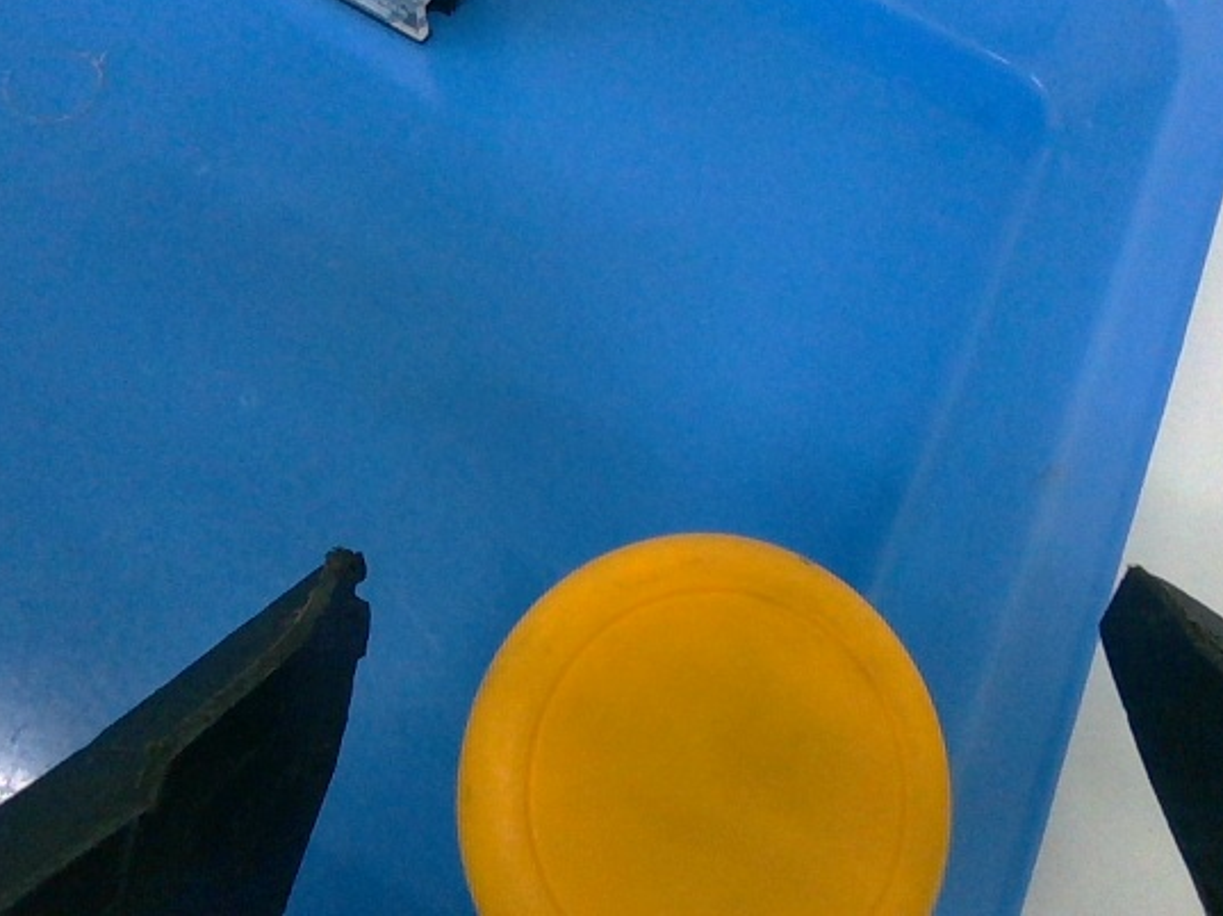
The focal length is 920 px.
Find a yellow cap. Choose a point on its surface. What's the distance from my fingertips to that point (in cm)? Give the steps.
Where the fingertips would meet: at (732, 602), depth ~ 10.1 cm
Yellow cap: at (707, 734), depth ~ 7.1 cm
Ahead = object depth - fingertip depth = 7.1 - 10.1 = -3.0 cm
Right of the fingertips ~ -0.5 cm
Down from the fingertips ~ 0.4 cm
Total distance = sqrt(ahead**2 + right**2 + down**2) = sqrt((-3.0)**2 + (-0.5)**2 + 0.4**2) = 3.1 cm
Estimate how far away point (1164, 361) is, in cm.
14.0
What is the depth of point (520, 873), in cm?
6.7
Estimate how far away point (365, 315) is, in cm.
15.5
